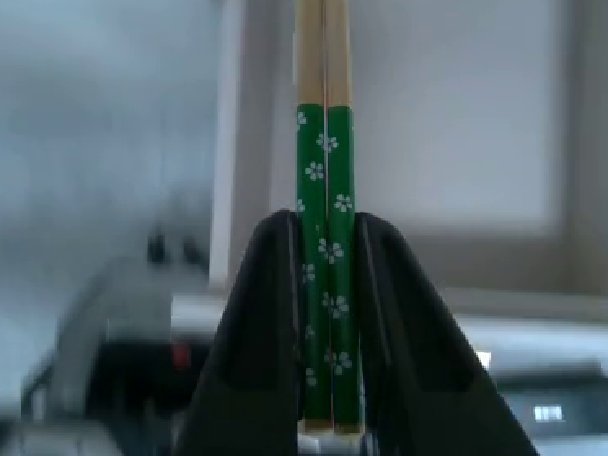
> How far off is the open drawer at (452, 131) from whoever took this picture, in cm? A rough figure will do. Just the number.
57
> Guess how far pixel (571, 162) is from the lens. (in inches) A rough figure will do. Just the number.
22
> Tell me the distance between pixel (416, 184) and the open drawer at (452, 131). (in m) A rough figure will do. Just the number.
0.07
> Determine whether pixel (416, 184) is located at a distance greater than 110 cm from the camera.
no
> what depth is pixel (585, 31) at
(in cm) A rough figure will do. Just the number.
52
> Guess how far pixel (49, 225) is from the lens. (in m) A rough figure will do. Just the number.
1.02
